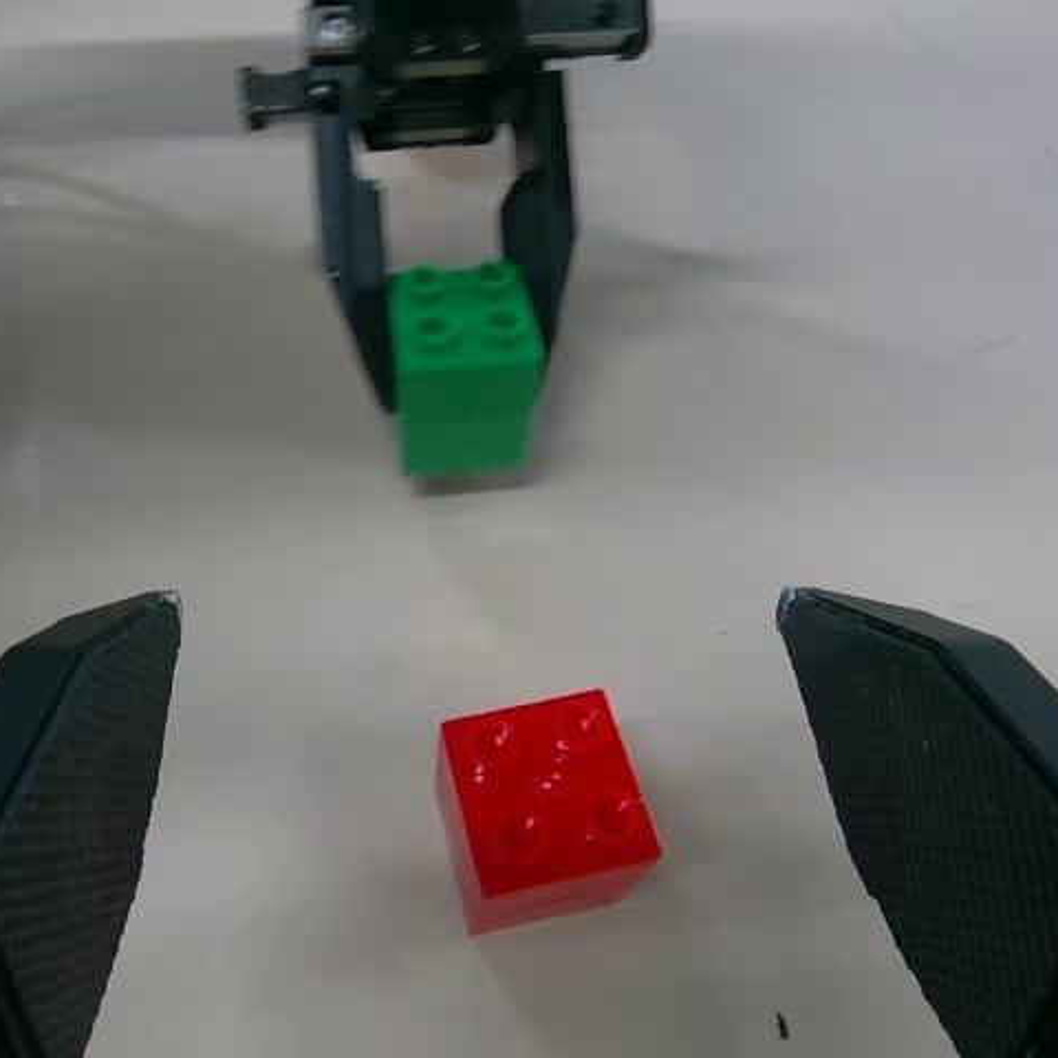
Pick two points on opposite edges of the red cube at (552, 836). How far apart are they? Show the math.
True span ≈ 3.7 cm
Edge pixels: (522, 705), (570, 911)
Apparent span = √((570 − 522)² + (911 − 705)²) = 212 px
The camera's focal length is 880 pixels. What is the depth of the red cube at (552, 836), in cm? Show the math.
Depth = focal length × true span ÷ apparent span = 880 × 3.7 ÷ 212 = 15.4 cm
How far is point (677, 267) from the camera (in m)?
0.258
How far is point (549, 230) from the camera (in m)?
0.194
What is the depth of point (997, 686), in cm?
7.1
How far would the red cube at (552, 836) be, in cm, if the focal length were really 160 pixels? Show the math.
Depth = focal length × true span ÷ apparent span = 160 × 3.7 ÷ 212 = 2.8 cm
